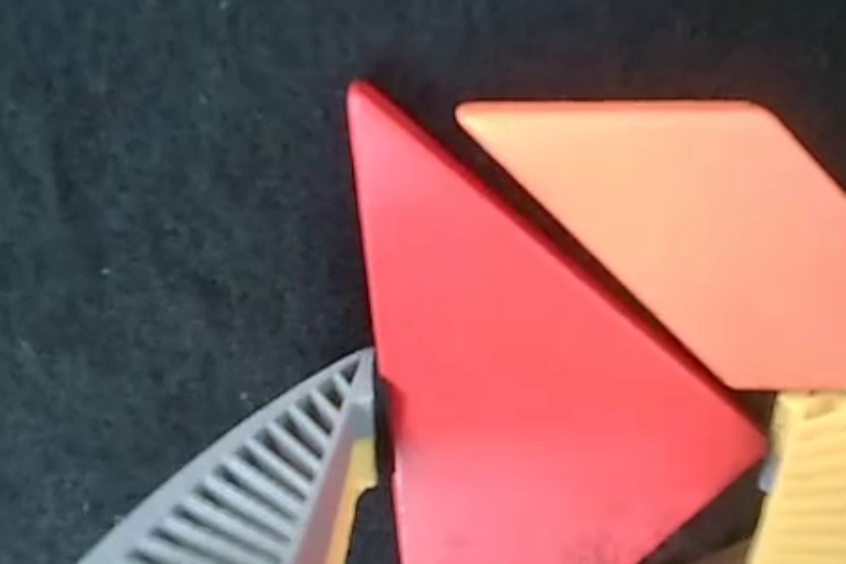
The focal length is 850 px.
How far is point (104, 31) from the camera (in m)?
0.096
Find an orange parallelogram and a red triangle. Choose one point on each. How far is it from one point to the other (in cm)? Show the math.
Orange parallelogram: pixel (736, 237), depth ≈ 9.9 cm
Red triangle: pixel (510, 444), depth ≈ 10.5 cm
Offset in the image plane ≈ 3.6 cm
Depth offset = 10.5 - 9.9 = 0.6 cm
Distance = √(offset in the image plane² + depth offset²) = √(3.6² + 0.6²) = 3.6 cm
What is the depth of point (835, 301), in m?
0.101
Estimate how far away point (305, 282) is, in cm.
10.5
